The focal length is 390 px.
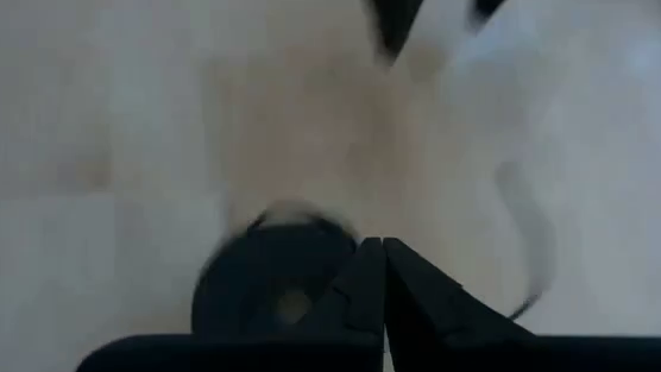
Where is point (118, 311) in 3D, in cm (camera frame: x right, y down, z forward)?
(-8.6, 5.1, 15.8)

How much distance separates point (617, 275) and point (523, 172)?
0.09m

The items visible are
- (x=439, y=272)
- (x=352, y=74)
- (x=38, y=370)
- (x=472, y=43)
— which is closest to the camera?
(x=439, y=272)

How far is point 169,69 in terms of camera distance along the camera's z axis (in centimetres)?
19.3

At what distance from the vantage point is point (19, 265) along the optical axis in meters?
0.15

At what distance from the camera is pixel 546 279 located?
21.4 centimetres

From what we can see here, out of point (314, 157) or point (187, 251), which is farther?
point (314, 157)

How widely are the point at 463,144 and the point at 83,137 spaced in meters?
0.20

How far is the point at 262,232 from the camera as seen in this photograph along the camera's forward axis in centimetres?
18.2

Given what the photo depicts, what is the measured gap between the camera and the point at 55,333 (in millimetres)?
151

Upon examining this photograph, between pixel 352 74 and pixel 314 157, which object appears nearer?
pixel 314 157

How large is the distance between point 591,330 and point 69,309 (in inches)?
10.26

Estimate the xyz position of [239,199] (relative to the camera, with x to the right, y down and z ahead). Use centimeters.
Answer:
(-4.3, 0.6, 18.4)

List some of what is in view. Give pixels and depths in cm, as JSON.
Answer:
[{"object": "round black puck", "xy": [274, 283], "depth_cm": 17.7}]

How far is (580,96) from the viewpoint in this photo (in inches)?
10.43

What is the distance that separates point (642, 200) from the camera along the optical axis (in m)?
0.25

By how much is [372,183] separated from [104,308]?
13.2cm

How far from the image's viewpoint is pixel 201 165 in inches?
7.23
